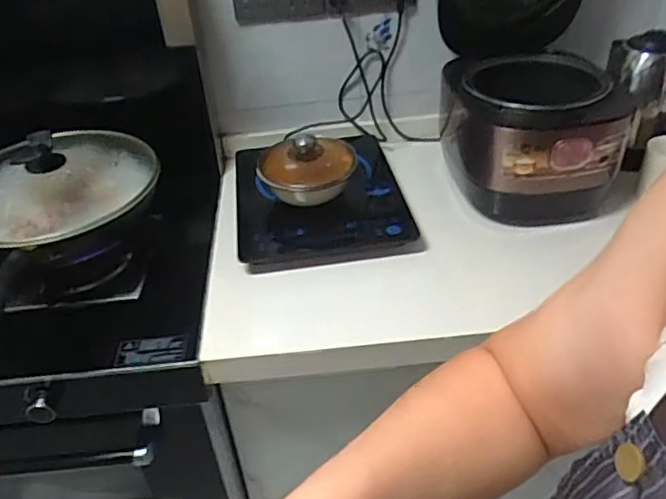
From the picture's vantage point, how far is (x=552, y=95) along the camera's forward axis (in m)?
1.211

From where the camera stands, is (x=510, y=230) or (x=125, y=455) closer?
(x=125, y=455)

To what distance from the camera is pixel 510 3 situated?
41.86 inches

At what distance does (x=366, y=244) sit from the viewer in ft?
3.089

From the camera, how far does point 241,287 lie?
0.924 metres

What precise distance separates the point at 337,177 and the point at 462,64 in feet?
1.145

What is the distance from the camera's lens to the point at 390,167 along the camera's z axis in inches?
49.71

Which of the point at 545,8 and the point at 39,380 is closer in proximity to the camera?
the point at 39,380

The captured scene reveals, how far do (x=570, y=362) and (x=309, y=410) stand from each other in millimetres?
647

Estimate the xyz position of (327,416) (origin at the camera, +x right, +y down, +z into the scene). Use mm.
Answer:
(-11, 268, 931)

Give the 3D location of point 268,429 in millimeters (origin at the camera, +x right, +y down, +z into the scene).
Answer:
(-107, 296, 947)

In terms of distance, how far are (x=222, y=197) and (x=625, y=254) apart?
87.5cm

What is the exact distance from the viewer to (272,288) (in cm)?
93.7

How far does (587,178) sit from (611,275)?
70.0 centimetres

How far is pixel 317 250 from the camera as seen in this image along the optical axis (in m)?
0.933

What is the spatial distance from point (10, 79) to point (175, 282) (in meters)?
0.660

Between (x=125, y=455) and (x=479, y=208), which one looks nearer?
(x=125, y=455)

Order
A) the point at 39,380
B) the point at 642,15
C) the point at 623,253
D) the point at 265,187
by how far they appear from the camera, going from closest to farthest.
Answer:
the point at 623,253, the point at 39,380, the point at 265,187, the point at 642,15

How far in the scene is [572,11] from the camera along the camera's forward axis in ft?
3.598

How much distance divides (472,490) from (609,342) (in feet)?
0.415

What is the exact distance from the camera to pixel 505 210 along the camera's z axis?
38.92 inches

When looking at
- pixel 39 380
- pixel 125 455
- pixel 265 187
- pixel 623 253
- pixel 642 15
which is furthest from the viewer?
pixel 642 15

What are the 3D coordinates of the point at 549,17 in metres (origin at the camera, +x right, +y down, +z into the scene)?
(0.399, -0.430, 1.080)
